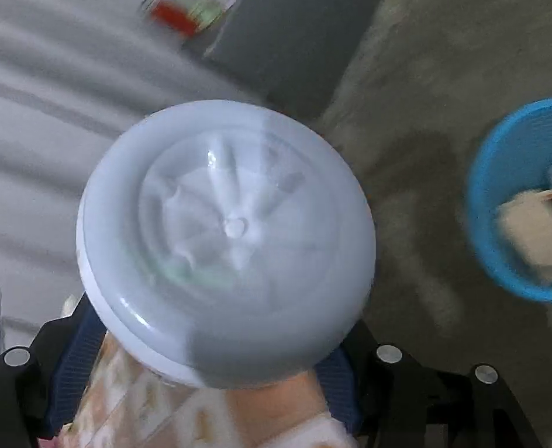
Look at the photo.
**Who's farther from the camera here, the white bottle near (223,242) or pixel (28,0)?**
Pixel (28,0) sits farther back.

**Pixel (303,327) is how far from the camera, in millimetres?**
Close to 76 millimetres.

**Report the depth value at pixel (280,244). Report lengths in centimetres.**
About 8 centimetres.

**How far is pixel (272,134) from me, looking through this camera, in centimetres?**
Pixel (272,134) sits about 9 centimetres away.

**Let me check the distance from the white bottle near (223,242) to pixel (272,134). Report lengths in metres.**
My estimate is 0.03 metres.

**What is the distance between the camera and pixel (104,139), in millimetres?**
Somewhere near 986 millimetres.

